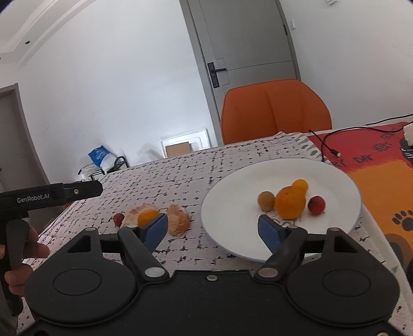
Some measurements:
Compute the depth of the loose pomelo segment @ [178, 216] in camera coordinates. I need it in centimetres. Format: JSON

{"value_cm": 27.6}

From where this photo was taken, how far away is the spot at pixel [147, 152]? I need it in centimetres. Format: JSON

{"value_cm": 181.8}

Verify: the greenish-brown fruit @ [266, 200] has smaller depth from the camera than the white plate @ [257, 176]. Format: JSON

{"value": true}

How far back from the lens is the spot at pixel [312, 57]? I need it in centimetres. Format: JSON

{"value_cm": 110.4}

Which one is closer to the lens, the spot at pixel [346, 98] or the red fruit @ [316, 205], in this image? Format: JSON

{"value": "red fruit @ [316, 205]"}

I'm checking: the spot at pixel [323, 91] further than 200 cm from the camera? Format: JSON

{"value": false}

